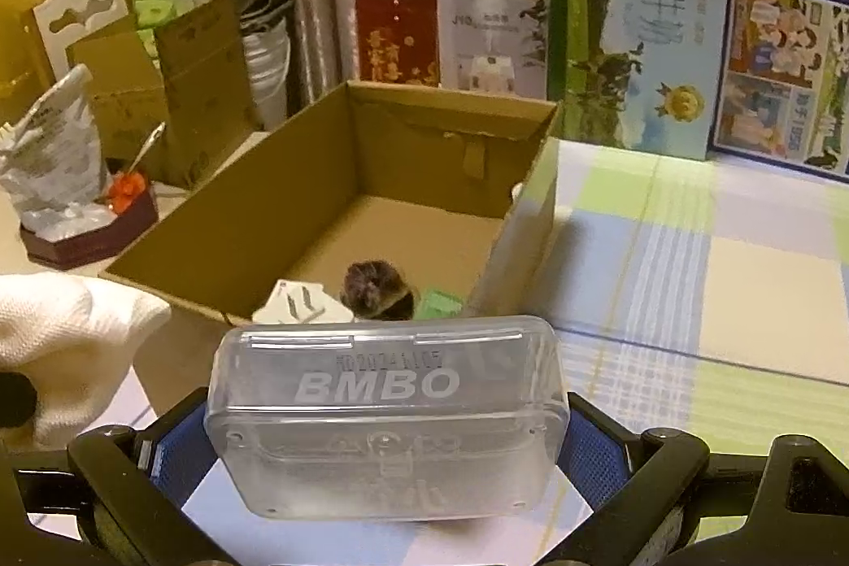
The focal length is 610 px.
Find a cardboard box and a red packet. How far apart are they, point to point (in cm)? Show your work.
Cardboard box: at (490, 16), depth ~ 65.6 cm
Red packet: at (395, 23), depth ~ 71.5 cm
Gap in the image plane ~ 10.9 cm
Depth gap = 71.5 - 65.6 = 5.9 cm
Distance = sqrt(gap in the image plane**2 + depth gap**2) = sqrt(10.9**2 + 5.9**2) = 12.4 cm
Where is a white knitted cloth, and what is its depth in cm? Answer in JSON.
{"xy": [74, 332], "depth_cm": 18.2}
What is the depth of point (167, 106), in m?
1.210
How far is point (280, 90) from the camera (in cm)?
175.4
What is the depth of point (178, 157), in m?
1.276
